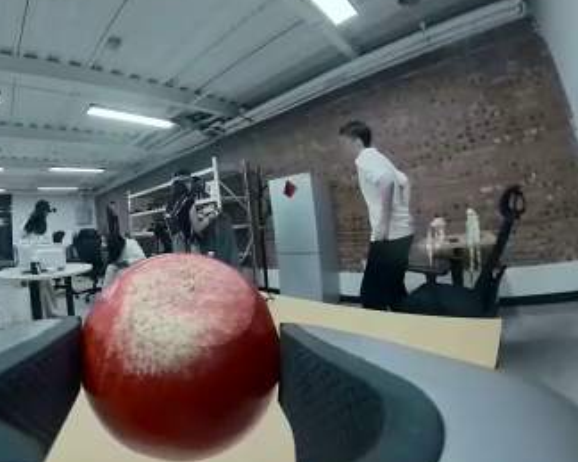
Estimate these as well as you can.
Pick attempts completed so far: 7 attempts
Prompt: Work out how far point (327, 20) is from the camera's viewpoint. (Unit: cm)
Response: 207cm

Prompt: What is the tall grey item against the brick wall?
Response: It is a refrigerator with a red decoration on its door.

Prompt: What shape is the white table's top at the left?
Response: Round

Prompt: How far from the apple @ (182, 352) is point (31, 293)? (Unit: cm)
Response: 285cm

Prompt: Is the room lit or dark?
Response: Lit by ceiling lights

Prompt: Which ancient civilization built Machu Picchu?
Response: The Inca

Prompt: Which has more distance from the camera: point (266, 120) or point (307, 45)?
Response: Point (266, 120)

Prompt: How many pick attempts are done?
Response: 7 attempts

